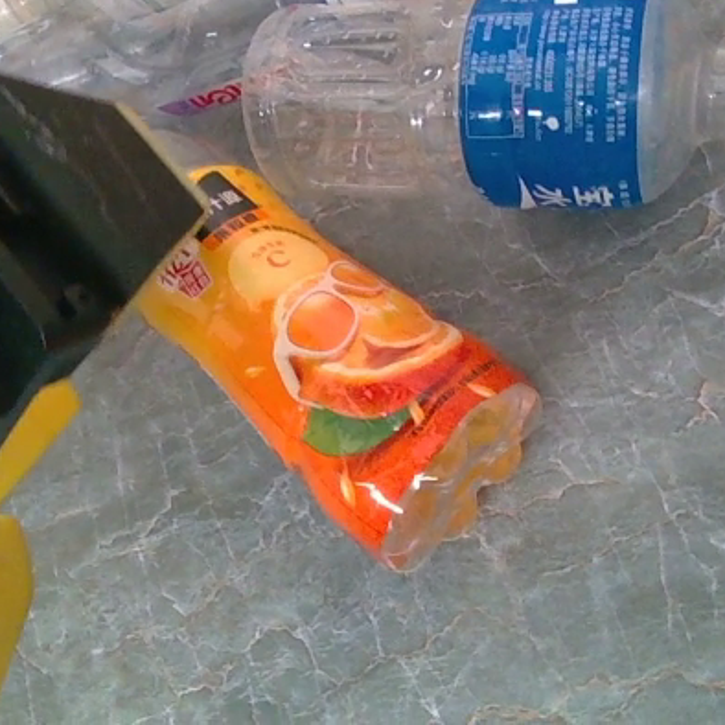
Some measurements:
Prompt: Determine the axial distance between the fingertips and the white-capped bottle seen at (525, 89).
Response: Around 11.4 centimeters

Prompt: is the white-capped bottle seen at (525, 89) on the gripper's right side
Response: Yep

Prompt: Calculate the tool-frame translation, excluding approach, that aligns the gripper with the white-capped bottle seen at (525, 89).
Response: 3.5 centimeters to the right and 3.6 centimeters up

